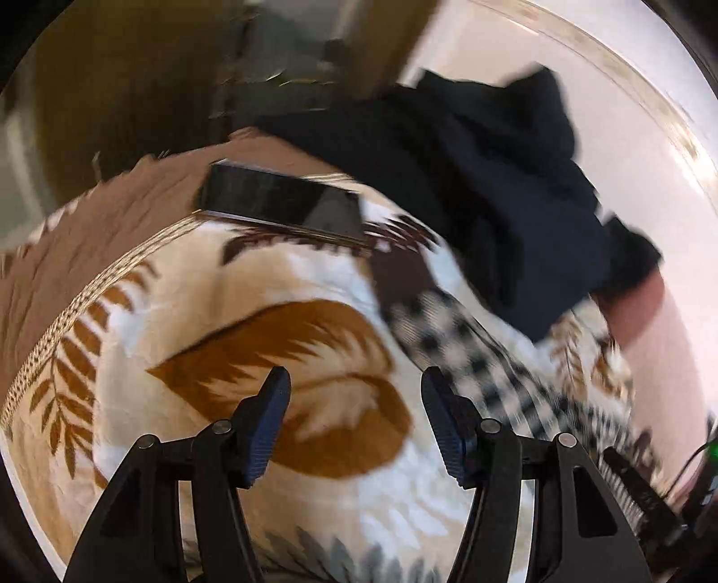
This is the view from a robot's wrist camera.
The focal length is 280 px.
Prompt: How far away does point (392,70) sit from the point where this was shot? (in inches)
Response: About 27.1 in.

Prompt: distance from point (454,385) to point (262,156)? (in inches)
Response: About 11.7 in.

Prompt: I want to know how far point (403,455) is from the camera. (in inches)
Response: About 6.2 in.

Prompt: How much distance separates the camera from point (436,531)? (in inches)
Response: About 5.3 in.

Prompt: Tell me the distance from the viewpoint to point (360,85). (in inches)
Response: About 27.2 in.

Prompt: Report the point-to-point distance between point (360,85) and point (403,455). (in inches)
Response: About 37.5 in.

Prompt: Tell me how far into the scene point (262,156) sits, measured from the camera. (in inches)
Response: About 10.5 in.

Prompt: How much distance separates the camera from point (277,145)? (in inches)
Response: About 11.4 in.

